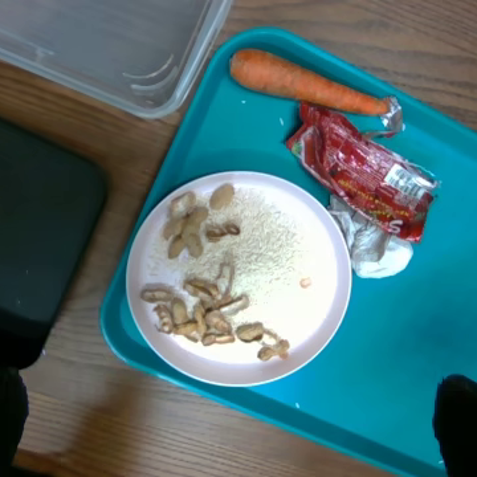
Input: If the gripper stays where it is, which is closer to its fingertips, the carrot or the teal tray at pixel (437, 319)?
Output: The carrot.
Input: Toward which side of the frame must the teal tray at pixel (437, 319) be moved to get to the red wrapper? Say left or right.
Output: Left.
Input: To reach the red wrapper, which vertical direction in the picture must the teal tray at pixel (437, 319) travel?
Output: Up.
